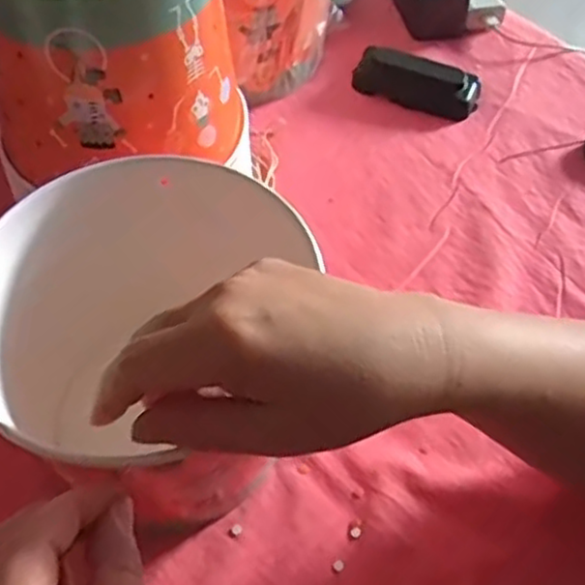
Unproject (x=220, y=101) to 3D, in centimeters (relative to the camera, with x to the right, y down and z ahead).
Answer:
(-4.3, -11.6, 42.5)

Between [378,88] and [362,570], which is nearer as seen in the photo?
[362,570]

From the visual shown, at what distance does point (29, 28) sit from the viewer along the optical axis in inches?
14.24

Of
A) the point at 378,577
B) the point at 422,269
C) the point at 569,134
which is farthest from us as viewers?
the point at 569,134

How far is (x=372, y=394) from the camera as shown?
0.253 meters

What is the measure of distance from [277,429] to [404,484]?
17.5 cm

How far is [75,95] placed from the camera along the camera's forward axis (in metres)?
0.372

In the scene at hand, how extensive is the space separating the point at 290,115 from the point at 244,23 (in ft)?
0.285

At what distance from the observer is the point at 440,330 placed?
10.56 inches

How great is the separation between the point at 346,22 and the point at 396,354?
1.701 ft

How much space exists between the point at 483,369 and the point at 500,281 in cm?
23.9

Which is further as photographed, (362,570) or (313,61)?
(313,61)

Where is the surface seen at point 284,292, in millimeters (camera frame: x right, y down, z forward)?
(-3, 0, 263)

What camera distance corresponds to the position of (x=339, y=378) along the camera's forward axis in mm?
249

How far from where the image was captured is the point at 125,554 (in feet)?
0.866

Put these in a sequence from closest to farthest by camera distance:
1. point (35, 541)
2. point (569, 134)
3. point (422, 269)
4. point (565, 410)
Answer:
point (35, 541), point (565, 410), point (422, 269), point (569, 134)

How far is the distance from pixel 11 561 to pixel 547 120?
53.4cm

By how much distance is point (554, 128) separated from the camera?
23.60 inches

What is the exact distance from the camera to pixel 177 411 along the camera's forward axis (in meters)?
0.264

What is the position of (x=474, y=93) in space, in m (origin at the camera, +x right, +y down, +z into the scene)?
(0.158, -0.173, 0.607)

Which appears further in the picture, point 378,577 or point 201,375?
point 378,577

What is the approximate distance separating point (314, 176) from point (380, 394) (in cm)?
32.2

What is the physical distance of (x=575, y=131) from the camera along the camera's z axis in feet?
1.972
